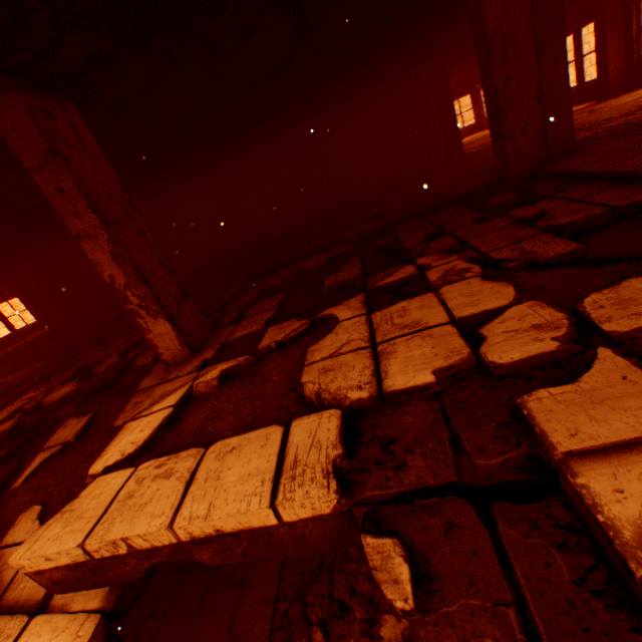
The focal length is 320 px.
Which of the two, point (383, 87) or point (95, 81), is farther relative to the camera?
point (383, 87)

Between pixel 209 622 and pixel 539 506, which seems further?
pixel 209 622

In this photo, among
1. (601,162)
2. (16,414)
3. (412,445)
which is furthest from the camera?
(16,414)

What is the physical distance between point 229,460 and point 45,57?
321 cm

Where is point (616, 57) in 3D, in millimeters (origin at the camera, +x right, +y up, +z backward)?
(7456, 6646, -8102)

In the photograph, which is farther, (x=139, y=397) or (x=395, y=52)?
(x=395, y=52)

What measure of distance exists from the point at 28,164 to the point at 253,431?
10.3 ft

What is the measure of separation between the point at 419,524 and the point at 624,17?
12.6 meters

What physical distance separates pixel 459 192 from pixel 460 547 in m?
5.72

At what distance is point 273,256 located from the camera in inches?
298

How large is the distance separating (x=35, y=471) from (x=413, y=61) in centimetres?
1049

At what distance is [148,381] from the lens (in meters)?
4.21

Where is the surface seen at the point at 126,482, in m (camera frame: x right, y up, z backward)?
(-1.22, -1.01, -2.02)

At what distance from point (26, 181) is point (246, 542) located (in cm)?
568

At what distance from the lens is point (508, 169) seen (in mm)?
4973

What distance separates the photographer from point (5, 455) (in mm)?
4086

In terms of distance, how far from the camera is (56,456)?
3.79 meters

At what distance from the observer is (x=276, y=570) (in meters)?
4.20

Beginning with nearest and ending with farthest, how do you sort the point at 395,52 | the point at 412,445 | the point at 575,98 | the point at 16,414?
the point at 412,445
the point at 16,414
the point at 395,52
the point at 575,98

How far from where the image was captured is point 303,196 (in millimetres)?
10070

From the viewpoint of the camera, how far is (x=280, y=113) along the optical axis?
6.99 meters

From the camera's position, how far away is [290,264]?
610cm

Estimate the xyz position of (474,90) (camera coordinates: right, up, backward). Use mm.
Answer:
(7982, 11934, -16641)
